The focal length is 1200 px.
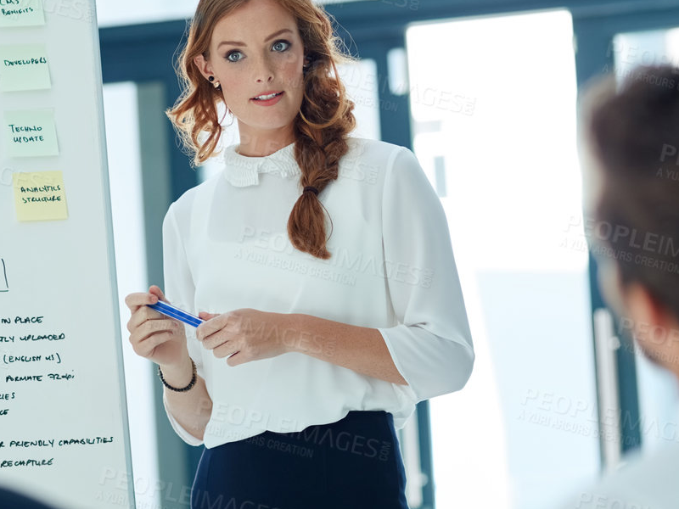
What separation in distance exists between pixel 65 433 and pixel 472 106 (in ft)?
5.31

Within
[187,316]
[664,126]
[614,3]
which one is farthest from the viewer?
[614,3]

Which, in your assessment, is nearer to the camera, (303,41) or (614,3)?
(303,41)

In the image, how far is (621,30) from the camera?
131 inches

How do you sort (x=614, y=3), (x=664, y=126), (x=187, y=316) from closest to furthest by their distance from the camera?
(x=664, y=126) < (x=187, y=316) < (x=614, y=3)

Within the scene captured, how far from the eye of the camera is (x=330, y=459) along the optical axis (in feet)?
6.40

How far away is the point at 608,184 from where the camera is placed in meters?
0.92

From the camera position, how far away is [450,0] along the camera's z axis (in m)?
3.35

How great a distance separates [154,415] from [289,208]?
1705 mm

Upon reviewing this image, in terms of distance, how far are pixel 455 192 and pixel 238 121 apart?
55.5 inches

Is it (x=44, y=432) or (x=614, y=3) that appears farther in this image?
(x=614, y=3)

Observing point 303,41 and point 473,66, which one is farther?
point 473,66

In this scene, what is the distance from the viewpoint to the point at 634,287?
928mm

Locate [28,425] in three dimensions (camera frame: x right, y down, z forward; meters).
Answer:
(-0.59, 0.32, 2.28)

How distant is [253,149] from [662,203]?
4.28 ft

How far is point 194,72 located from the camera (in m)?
2.17

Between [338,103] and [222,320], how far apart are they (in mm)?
467

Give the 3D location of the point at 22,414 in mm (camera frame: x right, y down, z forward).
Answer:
(-602, 303, 2282)

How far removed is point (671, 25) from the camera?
3311 millimetres

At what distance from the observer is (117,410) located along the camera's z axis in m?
2.31

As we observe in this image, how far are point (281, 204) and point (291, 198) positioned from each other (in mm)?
20

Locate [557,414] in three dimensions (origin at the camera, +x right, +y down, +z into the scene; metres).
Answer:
(0.60, 0.44, 3.42)

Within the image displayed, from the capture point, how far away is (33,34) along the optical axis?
234 centimetres
